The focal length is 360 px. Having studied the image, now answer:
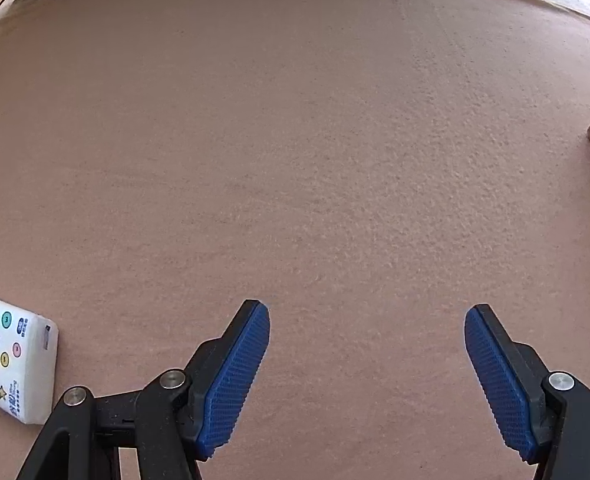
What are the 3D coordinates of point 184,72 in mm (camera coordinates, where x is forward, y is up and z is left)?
(218, 109, 79)

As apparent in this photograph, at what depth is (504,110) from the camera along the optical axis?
21.2 centimetres

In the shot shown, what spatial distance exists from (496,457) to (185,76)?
0.287 meters

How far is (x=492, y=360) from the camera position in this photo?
83 mm

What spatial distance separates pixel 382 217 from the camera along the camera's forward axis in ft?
0.597

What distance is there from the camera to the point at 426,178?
0.626ft

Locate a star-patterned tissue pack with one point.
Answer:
(2, 352)

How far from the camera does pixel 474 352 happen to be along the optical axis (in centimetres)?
9.7

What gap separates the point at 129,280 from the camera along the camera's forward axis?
170 mm

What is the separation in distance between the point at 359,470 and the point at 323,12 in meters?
0.302

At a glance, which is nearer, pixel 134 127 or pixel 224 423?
pixel 224 423

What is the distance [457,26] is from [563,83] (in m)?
0.109

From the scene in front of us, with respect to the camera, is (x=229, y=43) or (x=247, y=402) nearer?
(x=247, y=402)

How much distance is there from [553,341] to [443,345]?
0.069 meters

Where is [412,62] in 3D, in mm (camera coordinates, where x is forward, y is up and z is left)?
(225, 126, -80)

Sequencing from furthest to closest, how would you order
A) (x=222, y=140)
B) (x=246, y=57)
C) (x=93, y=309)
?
(x=246, y=57)
(x=222, y=140)
(x=93, y=309)

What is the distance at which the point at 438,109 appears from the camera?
0.687 ft

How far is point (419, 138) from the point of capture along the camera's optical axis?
0.657 ft
